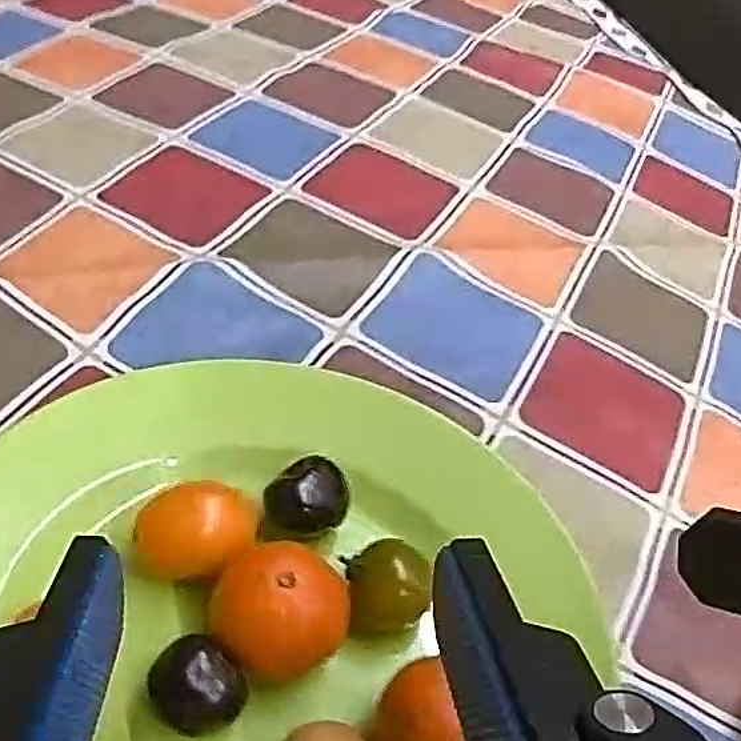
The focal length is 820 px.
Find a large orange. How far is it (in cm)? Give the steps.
Pixel: (277, 608)
Edges: (230, 559), (328, 657)
Apparent size = √((328 − 230)² + (657 − 559)²) = 139 px
Real size ≈ 4.0 cm
Distance from the camera = focal length × real size / apparent size = 820 × 4.0 / 139 = 23.6 cm
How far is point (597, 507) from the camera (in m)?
0.294
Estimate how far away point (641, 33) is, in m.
0.680
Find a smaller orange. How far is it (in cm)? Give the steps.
Pixel: (195, 528)
Edges: (131, 535), (256, 527)
Apparent size = √((256 − 131)² + (535 − 527)²) = 125 px
Real size ≈ 3.8 cm
Distance from the camera = focal length × real size / apparent size = 820 × 3.8 / 125 = 24.9 cm
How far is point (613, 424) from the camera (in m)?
0.327
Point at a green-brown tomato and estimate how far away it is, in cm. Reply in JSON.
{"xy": [391, 585], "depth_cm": 23.5}
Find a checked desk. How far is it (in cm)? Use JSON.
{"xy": [155, 139], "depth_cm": 44.6}
